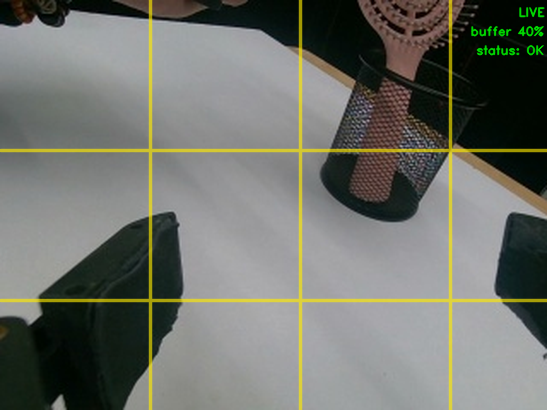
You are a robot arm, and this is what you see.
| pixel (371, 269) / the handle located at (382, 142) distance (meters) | 0.08 |
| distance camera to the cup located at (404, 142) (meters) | 0.24 |
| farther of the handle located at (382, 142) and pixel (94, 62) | pixel (94, 62) |
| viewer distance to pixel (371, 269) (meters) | 0.22 |
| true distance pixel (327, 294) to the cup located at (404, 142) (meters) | 0.11 |
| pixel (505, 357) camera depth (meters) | 0.19 |
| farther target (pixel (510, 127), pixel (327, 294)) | pixel (510, 127) |
